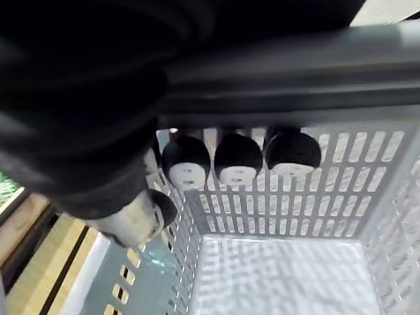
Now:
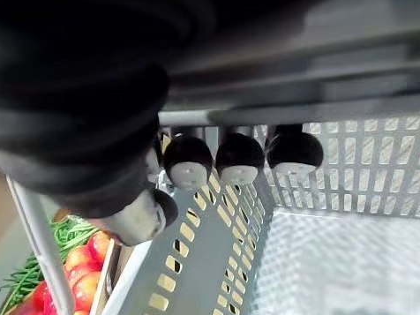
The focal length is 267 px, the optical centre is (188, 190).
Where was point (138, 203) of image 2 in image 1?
on the gripper
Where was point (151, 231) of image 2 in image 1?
on the gripper
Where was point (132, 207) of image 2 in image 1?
on the gripper
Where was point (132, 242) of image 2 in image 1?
on the gripper
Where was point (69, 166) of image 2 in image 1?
on the gripper
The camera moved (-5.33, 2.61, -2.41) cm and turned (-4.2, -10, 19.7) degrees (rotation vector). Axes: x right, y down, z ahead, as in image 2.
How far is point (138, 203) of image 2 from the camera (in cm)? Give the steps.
In image 1: it moves with the camera, so can't triangulate
Depth by eye ~ 7.9 cm
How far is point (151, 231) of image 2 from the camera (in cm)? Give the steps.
In image 1: it moves with the camera, so can't triangulate
Depth by eye ~ 9.4 cm
